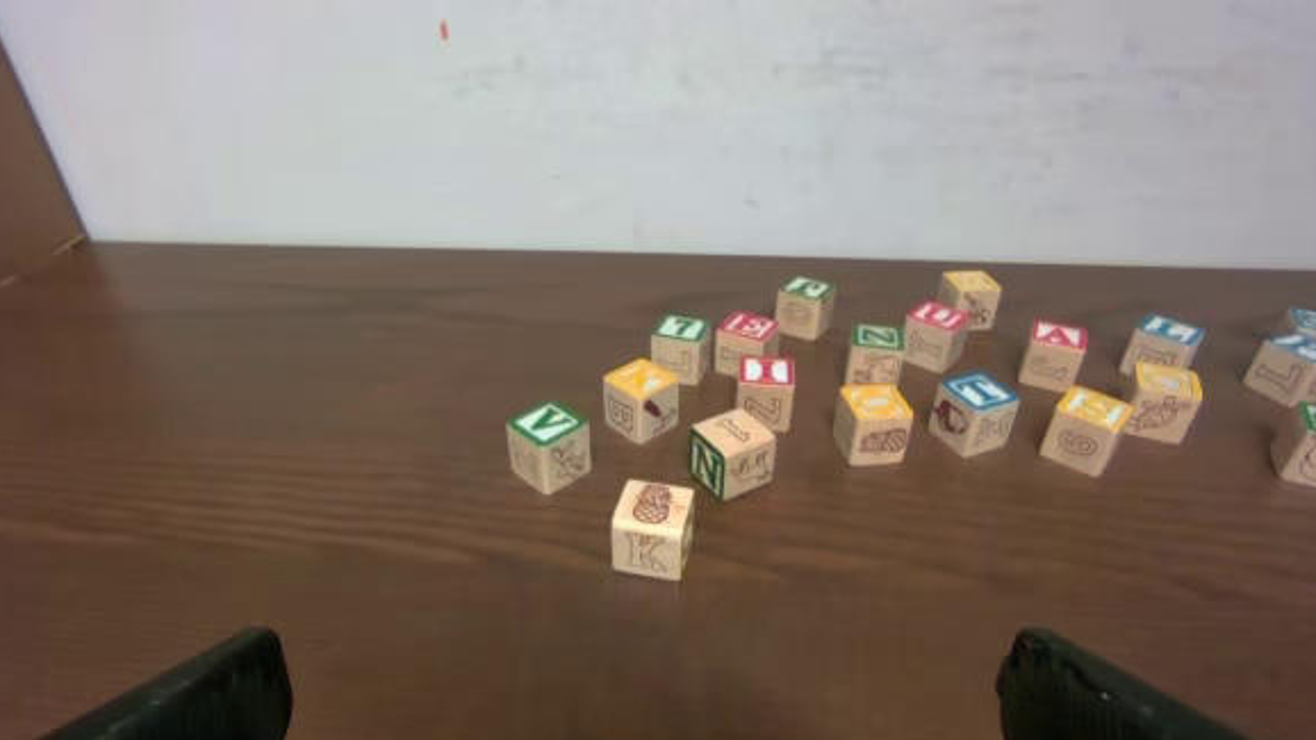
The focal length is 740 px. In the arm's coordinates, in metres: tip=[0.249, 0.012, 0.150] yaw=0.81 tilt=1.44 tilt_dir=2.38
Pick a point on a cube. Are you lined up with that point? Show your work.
Cube: pixel (549, 442)
Going straight down, the gripper lands: below the image
Gap right in the image ≈ -0.040 m
Gap up in the image ≈ 0.224 m
Image right, in the arm's axes = (cos(yaw), sin(yaw)) = (cos(0.81), sin(0.81)) = (0.689, 0.724)
Image up, in the arm's axes = (-sin(yaw), cos(yaw)) = (-0.724, 0.689)
Move = gap right × image right + gap up × image up = -0.040 × (0.689, 0.724) + 0.224 × (-0.724, 0.689) = (-0.190, 0.125) m
Goal = tip + move = (0.249, 0.012) + (-0.190, 0.125) = (0.059, 0.137) m
Length of the move = √((-0.190)² + 0.125²) = 0.227 m
Lined up (within 0.02 m)? 0.227 ≥ 0.02, so no
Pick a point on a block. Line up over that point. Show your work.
Block: pixel (731, 442)
Going straight down, the gripper lands: below the image
Gap right in the image ≈ 0.046 m
Gap up in the image ≈ 0.222 m
Image right, in the arm's axes = (cos(yaw), sin(yaw)) = (cos(0.81), sin(0.81)) = (0.689, 0.724)
Image up, in the arm's axes = (-sin(yaw), cos(yaw)) = (-0.724, 0.689)
Move = gap right × image right + gap up × image up = 0.046 × (0.689, 0.724) + 0.222 × (-0.724, 0.689) = (-0.129, 0.186) m
Goal = tip + move = (0.249, 0.012) + (-0.129, 0.186) = (0.120, 0.198) m
Length of the move = √((-0.129)² + 0.186²) = 0.226 m
Already lined up (within 0.02 m)? 0.226 ≥ 0.02, so no
